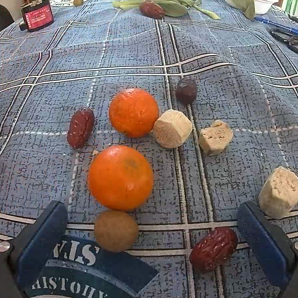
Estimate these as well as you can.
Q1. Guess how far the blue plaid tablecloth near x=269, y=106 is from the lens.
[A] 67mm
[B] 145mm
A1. [B] 145mm

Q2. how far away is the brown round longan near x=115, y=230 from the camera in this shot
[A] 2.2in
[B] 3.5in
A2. [B] 3.5in

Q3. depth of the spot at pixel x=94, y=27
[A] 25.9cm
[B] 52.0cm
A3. [A] 25.9cm

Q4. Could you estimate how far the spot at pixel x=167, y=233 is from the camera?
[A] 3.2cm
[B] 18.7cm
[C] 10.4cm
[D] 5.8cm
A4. [C] 10.4cm

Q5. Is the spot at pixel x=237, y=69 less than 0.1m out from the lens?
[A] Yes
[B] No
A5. [B] No

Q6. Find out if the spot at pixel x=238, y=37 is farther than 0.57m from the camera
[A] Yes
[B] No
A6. [B] No

